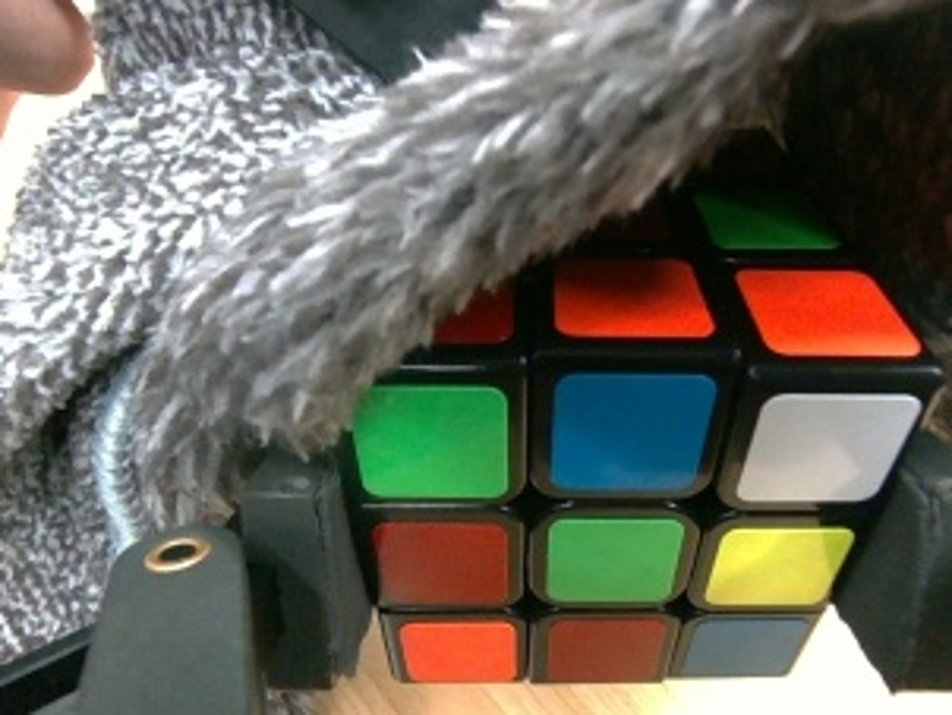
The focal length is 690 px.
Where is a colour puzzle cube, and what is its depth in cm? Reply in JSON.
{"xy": [622, 458], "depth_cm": 7.5}
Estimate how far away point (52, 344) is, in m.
0.103
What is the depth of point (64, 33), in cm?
11.8
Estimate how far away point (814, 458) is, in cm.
7.4
